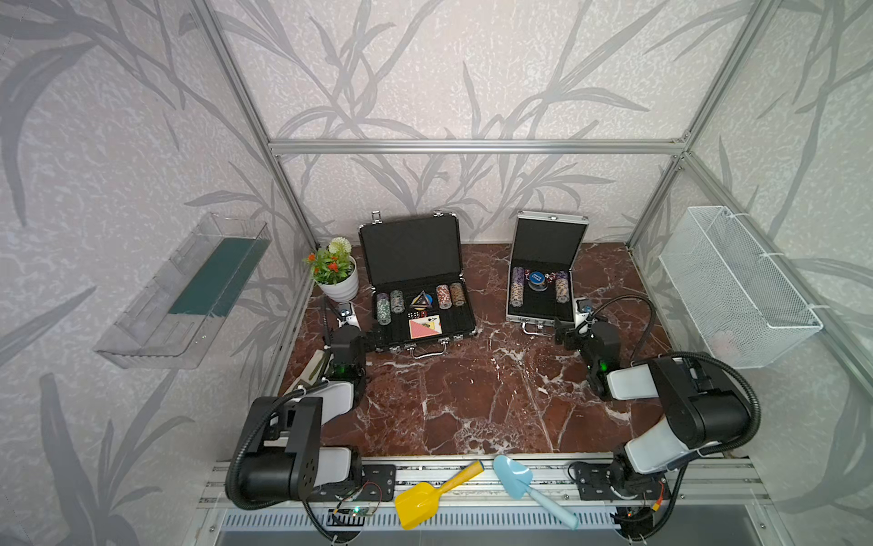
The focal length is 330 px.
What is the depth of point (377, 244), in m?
1.006
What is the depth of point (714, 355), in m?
0.739
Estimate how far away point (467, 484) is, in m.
0.760
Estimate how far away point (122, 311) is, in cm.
56.8
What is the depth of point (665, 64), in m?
0.823
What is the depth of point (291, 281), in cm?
113.8
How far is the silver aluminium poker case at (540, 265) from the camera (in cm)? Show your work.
Edges: (509, 260), (572, 270)
True size ≈ 21.2 cm
Size in pixels = √((572 − 509)² + (270 − 260)²) = 64 px
Depth = focal length × true size / size in pixels = 330 × 21.2 / 64 = 109.3 cm
